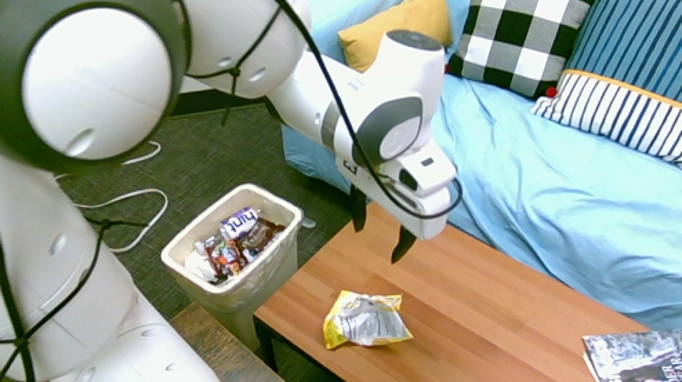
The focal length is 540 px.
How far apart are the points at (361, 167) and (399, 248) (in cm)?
13.5
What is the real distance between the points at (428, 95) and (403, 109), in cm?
6.6
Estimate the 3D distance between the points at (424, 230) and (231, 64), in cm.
41.1
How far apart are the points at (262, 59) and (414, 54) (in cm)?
26.5
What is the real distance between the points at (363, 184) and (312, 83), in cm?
22.5
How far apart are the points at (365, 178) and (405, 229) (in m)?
0.095
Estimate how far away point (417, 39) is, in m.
0.617
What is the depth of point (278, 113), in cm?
66.0
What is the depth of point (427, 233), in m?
0.734
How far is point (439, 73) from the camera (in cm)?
64.2
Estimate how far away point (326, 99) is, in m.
0.605
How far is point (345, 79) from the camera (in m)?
0.608
